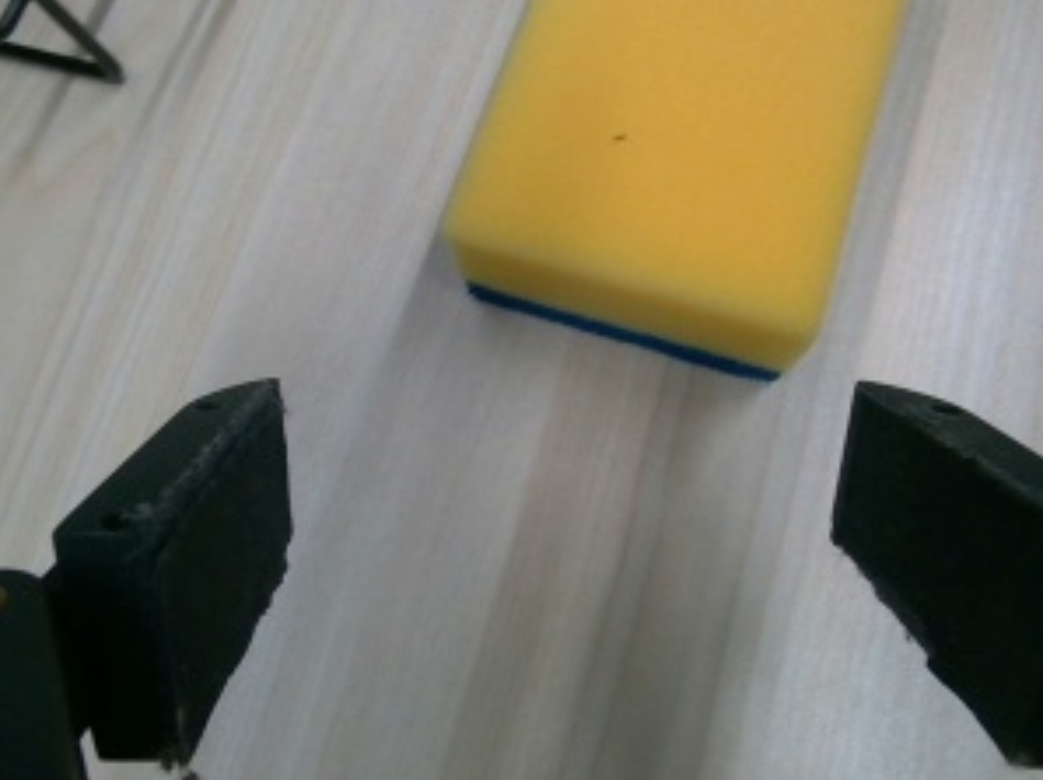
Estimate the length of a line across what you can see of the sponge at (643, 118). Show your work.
True size ≈ 6.7 cm
Opposite edges: (499, 80), (854, 174)
Size in the image = √((854 − 499)² + (174 − 80)²) = 367 px
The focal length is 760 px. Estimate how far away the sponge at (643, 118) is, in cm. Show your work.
Distance = focal length × true size ÷ size in the image = 760 × 6.7 ÷ 367 = 13.9 cm
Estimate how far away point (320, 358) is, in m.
0.17
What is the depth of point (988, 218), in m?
0.16
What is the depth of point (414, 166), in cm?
18.2
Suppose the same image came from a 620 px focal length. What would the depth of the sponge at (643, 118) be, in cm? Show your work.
Distance = focal length × true size ÷ size in the image = 620 × 6.7 ÷ 367 = 11.3 cm
